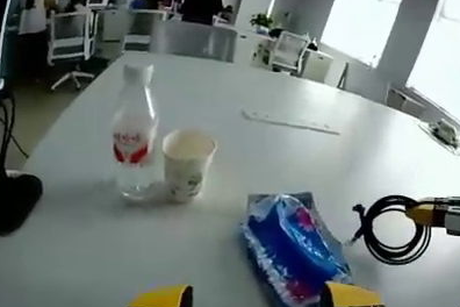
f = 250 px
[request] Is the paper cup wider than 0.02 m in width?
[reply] Yes
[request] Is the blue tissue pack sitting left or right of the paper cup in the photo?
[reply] Right
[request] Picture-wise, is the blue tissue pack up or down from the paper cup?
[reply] Down
